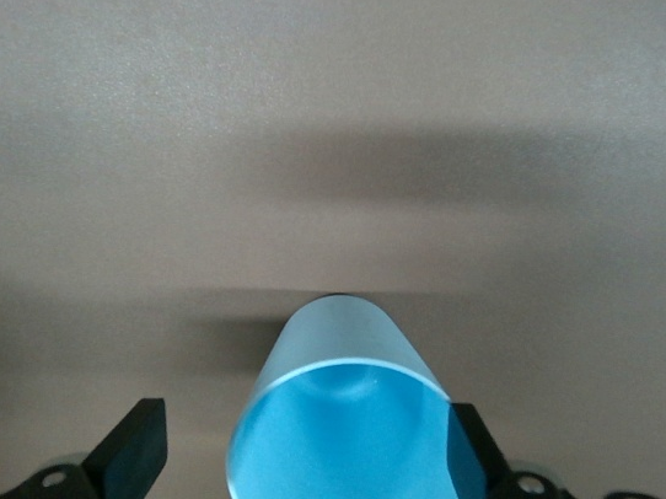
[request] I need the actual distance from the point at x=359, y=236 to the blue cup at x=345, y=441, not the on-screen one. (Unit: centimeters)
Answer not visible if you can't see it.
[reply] 9.0 cm
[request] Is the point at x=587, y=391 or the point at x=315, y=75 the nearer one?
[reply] The point at x=315, y=75
